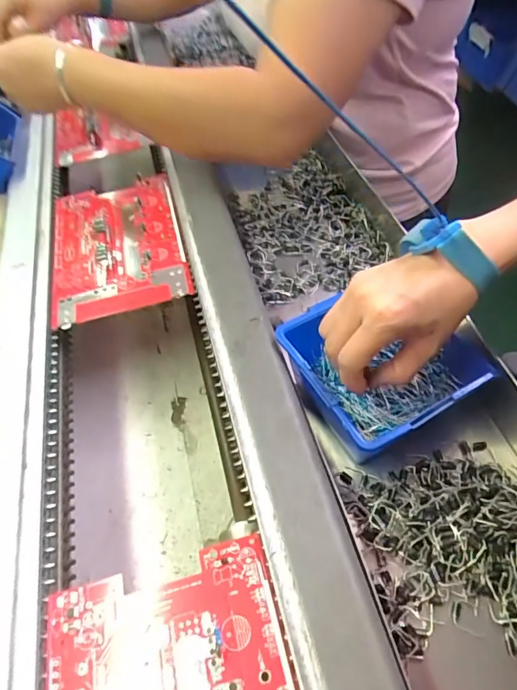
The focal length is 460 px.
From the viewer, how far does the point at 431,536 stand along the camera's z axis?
0.997 ft

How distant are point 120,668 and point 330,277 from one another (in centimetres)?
36.4

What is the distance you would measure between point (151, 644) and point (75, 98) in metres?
0.505

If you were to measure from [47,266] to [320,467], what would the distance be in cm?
33.4

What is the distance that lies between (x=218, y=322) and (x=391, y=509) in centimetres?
19.2

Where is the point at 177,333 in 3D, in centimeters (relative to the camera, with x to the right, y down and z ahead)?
(-9.2, -1.3, 52.2)

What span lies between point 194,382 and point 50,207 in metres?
0.252

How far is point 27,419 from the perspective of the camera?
0.340 m

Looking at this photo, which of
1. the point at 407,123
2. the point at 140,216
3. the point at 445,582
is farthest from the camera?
the point at 407,123

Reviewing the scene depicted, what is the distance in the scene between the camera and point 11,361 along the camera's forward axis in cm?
36.9

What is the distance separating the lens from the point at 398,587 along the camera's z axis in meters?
0.298

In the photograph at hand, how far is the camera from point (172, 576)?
0.369m

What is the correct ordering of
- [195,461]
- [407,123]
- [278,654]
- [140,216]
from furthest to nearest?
[407,123] > [140,216] > [195,461] > [278,654]

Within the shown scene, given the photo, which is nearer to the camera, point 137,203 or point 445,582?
point 445,582

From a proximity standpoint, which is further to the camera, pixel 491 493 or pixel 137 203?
pixel 137 203

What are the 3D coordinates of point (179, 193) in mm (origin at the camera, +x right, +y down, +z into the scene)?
(-85, -163, 494)

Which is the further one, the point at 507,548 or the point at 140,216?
the point at 140,216

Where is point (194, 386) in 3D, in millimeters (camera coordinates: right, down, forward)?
(-66, 43, 478)

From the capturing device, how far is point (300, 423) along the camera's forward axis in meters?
0.314

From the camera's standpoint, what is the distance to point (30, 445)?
32.8 centimetres

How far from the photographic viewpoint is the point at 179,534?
388mm

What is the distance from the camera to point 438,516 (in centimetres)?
31.1

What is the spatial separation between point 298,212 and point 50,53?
303mm
